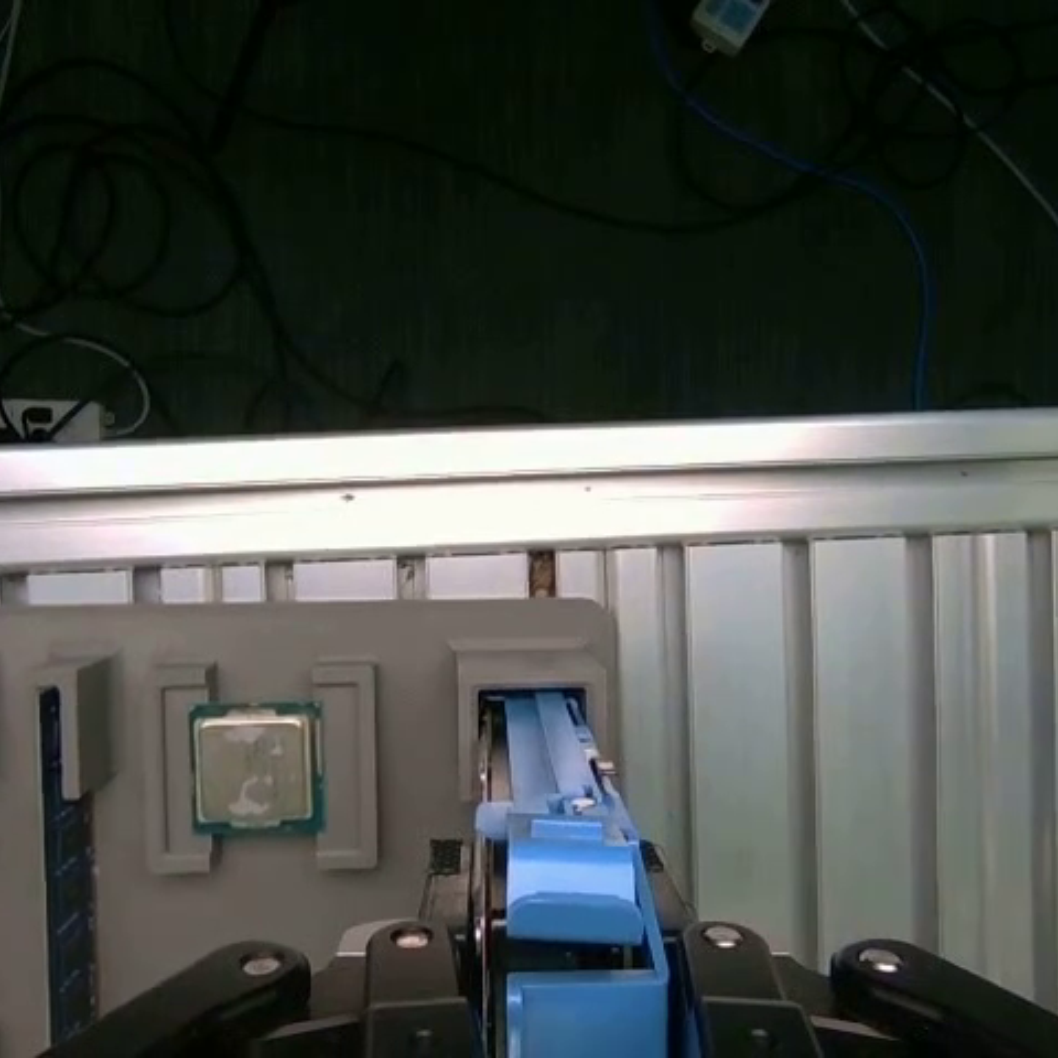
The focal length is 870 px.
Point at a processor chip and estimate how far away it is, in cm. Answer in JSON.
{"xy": [252, 750], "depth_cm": 24.6}
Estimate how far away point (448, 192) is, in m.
1.089
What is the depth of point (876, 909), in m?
0.278
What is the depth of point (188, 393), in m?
1.082
